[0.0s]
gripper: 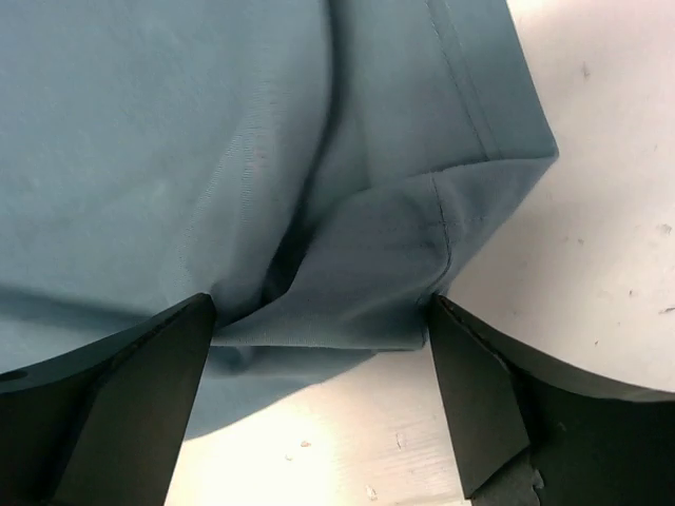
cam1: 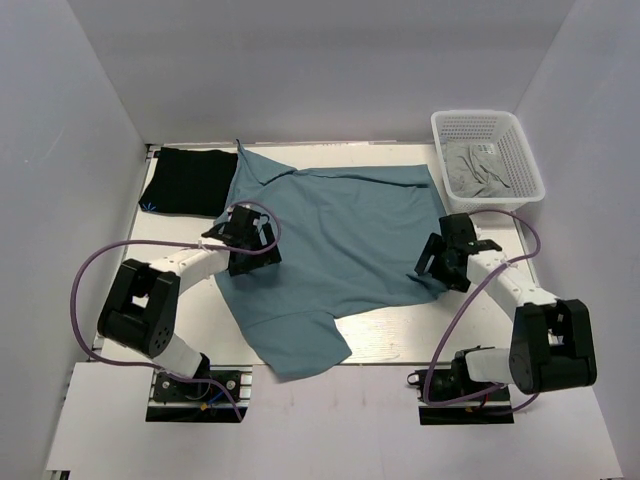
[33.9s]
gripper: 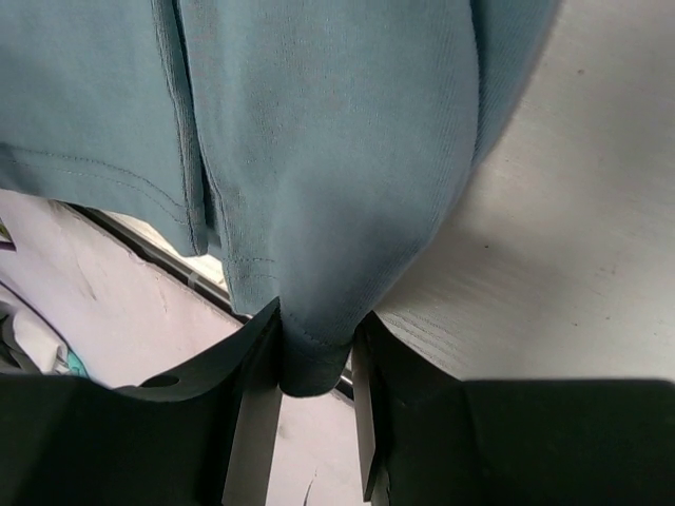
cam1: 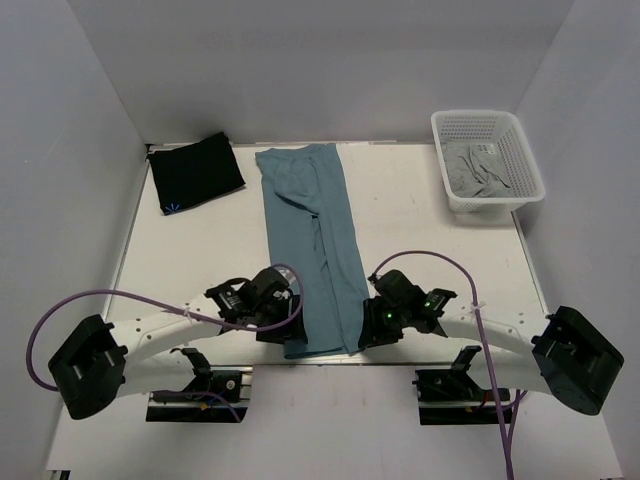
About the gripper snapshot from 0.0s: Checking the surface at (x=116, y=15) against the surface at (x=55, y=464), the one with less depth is the surface at (x=55, y=464).
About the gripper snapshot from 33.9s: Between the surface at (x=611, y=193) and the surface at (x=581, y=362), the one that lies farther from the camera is the surface at (x=581, y=362).
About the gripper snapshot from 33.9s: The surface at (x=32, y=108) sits 17.1 centimetres from the camera.
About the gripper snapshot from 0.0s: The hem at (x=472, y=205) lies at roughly 14.3 centimetres from the camera.
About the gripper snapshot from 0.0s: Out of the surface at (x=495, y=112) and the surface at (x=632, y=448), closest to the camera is the surface at (x=632, y=448).
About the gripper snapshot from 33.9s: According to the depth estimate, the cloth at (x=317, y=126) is 10.7 centimetres from the camera.
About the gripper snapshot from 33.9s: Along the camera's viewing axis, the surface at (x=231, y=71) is 11.0 centimetres out.
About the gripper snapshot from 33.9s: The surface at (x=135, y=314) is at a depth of 25.8 centimetres.
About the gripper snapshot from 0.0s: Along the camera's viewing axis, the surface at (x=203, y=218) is 16.3 centimetres out.
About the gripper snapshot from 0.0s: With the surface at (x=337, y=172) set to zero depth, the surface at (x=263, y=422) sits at 6.5 centimetres.
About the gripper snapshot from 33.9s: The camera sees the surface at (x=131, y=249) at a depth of 20.9 centimetres.
